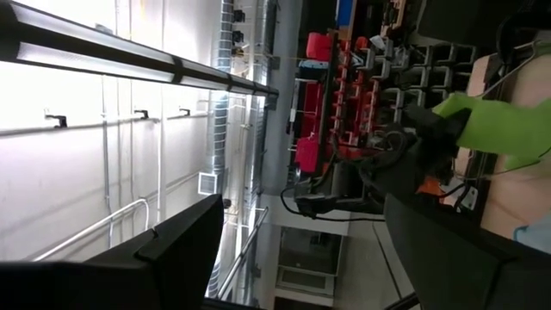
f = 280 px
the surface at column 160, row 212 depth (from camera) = 3.5 meters
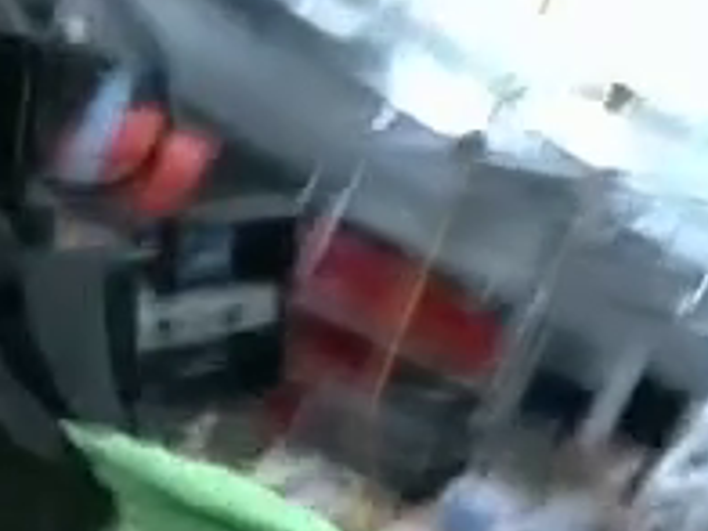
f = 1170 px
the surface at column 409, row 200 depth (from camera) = 4.7 meters
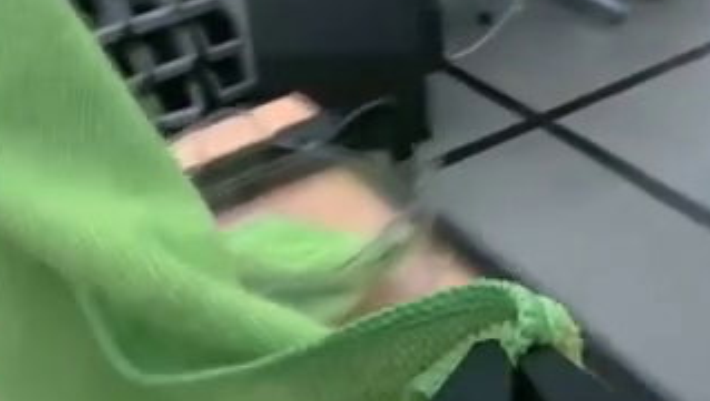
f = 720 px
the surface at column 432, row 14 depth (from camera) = 2.2 meters
